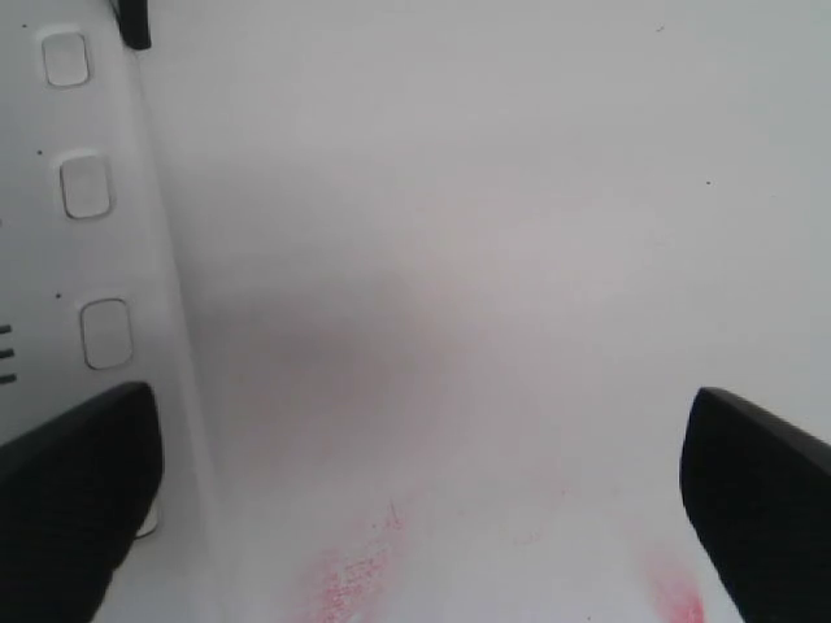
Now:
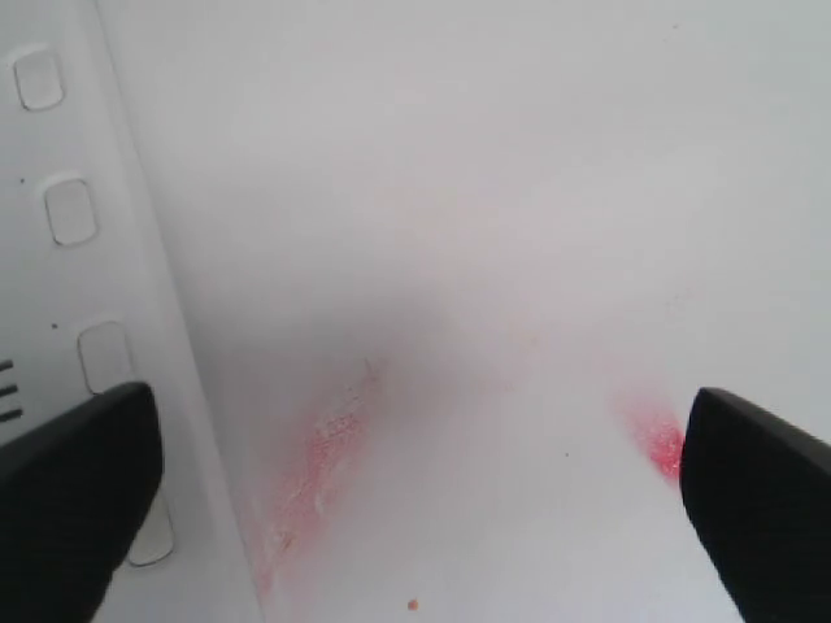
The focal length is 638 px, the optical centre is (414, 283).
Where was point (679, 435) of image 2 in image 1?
[698, 602]
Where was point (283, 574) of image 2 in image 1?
out of view
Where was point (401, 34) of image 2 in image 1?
[450, 158]
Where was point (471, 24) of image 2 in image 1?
[519, 154]
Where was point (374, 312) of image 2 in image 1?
[402, 447]
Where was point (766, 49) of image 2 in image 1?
[797, 210]
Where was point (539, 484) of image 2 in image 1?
out of view
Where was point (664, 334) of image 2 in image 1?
hidden
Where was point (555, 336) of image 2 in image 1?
[582, 488]
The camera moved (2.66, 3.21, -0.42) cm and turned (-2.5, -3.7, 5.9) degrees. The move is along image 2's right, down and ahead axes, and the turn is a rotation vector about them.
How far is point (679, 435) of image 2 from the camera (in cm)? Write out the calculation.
In image 1: (698, 602)
Lens distortion: small
Corrected for the turn = (698, 602) rotated by (2.5, 3.7, -5.9) degrees = (773, 545)
Disparity in y = 545 - 435 = 110 px
Pixels from centre = 545 - 283 = 262 px
Depth = (focal length * move down - pixels from centre * move ahead) / disparity = (638 * 3.21 - 262 * (-0.42)) / 110 = (2047.98 - (-110.04)) / 110 = 2158.02 / 110 = 19.6 cm
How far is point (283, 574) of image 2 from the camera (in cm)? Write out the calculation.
In image 1: out of view, so can't triangulate
Depth by eye ~ 18.2 cm
